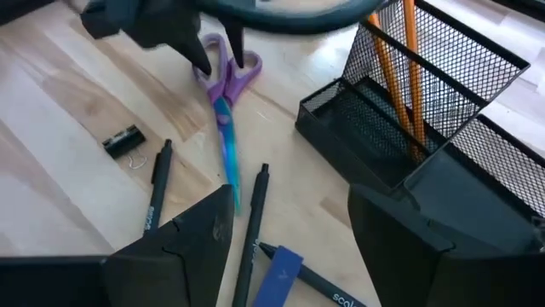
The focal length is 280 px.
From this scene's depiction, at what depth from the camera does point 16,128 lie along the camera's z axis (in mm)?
258

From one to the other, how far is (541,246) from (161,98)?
357 millimetres

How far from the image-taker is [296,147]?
0.258m

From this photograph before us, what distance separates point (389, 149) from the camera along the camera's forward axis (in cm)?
25.5

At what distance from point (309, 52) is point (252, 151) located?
14.6 centimetres

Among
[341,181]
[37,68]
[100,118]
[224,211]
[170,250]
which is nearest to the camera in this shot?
[170,250]

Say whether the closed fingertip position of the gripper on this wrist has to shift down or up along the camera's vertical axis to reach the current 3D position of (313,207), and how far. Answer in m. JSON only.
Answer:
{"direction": "down", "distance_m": 0.028}

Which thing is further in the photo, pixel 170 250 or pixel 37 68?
pixel 37 68

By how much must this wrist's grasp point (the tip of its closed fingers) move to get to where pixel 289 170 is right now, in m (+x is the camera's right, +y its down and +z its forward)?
(0.005, -0.002, 0.137)

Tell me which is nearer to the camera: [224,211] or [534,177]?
[224,211]

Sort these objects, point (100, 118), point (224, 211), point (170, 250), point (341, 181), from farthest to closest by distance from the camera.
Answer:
point (100, 118) → point (341, 181) → point (224, 211) → point (170, 250)

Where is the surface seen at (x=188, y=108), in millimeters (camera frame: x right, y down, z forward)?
(-82, -43, 276)

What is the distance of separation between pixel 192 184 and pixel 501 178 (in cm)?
27.9

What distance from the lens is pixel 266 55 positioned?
31.7 cm

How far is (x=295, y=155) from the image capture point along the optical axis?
0.254m

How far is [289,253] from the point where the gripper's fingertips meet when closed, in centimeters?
11.2

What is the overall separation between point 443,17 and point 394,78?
54 mm

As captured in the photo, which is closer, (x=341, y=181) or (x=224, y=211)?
(x=224, y=211)

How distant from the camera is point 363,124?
10.44 inches

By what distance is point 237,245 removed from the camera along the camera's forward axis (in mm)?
213

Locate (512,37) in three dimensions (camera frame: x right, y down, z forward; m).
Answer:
(0.306, -0.145, 0.348)

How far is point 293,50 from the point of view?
0.322 meters

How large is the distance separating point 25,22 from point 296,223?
39.8 centimetres

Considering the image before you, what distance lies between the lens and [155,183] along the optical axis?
0.229 metres

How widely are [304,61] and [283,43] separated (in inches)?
1.44

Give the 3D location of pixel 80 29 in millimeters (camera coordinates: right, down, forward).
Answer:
(-229, -147, 329)

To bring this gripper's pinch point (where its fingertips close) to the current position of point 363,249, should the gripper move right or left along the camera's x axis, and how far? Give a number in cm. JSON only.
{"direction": "right", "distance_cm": 2.3}
